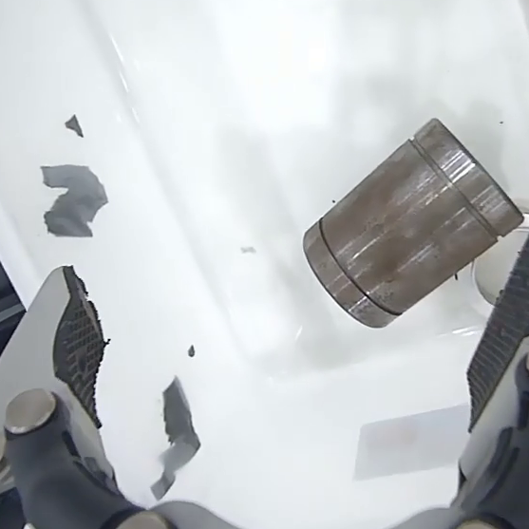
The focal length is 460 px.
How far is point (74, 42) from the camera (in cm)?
21.1
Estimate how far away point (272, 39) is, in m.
0.20
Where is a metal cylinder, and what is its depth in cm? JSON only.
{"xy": [410, 223], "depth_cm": 15.8}
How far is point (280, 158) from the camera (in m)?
0.21
